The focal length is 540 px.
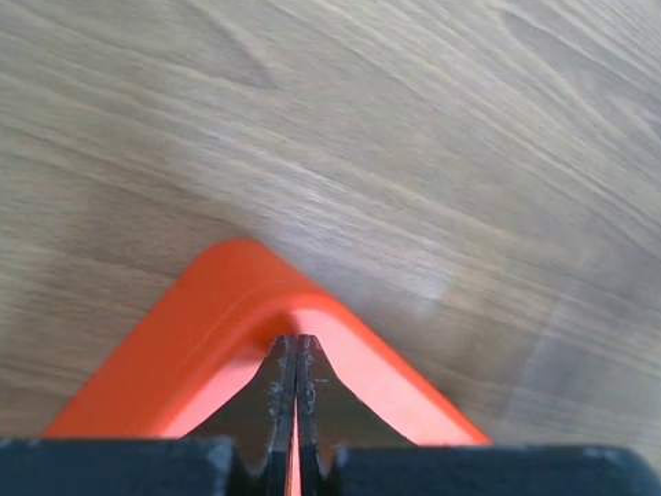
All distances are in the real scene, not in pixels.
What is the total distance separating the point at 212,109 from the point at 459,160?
110 millimetres

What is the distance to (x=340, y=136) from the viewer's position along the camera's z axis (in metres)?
0.212

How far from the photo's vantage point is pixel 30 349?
179mm

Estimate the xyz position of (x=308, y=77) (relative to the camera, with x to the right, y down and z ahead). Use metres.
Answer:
(-0.008, -0.062, 0.200)

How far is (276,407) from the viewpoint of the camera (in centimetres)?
9.2

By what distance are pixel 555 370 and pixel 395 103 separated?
184mm

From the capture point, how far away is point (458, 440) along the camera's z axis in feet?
0.606

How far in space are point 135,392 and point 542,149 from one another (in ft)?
0.682

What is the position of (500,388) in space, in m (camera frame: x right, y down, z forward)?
(0.091, 0.076, 0.289)

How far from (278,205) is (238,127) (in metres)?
0.033

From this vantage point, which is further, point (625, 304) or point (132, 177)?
point (625, 304)

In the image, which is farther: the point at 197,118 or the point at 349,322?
the point at 197,118

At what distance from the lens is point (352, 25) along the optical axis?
20.3 cm

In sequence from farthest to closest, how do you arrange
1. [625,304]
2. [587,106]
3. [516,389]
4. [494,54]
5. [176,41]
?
1. [625,304]
2. [516,389]
3. [587,106]
4. [494,54]
5. [176,41]

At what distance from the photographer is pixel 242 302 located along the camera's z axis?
14.8 cm

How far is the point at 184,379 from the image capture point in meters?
0.141

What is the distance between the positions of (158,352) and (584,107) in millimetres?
223

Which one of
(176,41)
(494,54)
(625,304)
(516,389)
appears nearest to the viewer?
(176,41)

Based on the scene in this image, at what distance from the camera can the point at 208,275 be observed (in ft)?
0.594

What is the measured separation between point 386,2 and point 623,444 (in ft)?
1.048

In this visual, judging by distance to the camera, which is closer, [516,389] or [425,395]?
[425,395]

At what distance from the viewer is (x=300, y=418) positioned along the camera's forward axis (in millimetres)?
89

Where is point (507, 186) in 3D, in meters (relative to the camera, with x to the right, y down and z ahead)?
(0.082, -0.028, 0.255)
